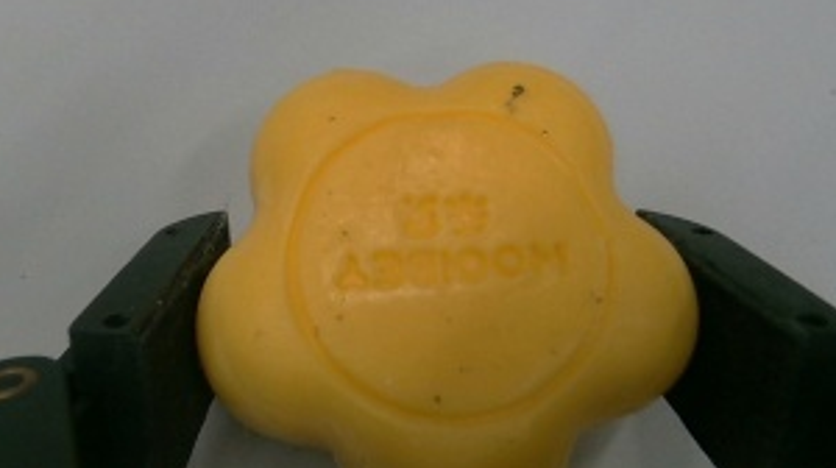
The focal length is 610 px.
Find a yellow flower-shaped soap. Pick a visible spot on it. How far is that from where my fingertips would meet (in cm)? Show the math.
Where the fingertips would meet: pixel (416, 257), depth ≈ 11.4 cm
Yellow flower-shaped soap: pixel (450, 307), depth ≈ 6.2 cm
Ahead = object depth − fingertip depth = 6.2 − 11.4 = -5.2 cm
Right of the fingertips ≈ -0.1 cm
Down from the fingertips ≈ 0.2 cm
Straight-line distance = √(ahead² + right² + down²) = √((-5.2)² + (-0.1)² + 0.2²) = 5.2 cm
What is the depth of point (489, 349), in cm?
6.2
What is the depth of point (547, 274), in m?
0.063
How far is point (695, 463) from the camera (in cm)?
9.7
